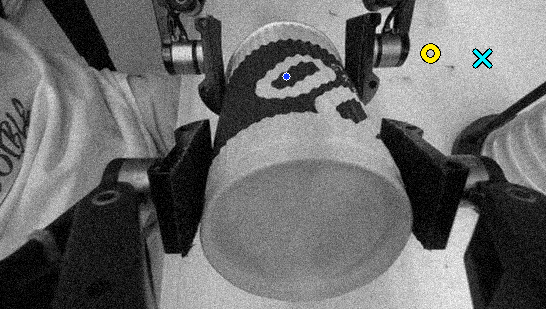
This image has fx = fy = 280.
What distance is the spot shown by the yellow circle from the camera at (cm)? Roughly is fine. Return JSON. {"estimate_cm": 29}
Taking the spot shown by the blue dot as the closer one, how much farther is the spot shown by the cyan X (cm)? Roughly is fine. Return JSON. {"estimate_cm": 20}
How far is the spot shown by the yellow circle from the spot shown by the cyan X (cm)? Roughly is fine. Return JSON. {"estimate_cm": 5}
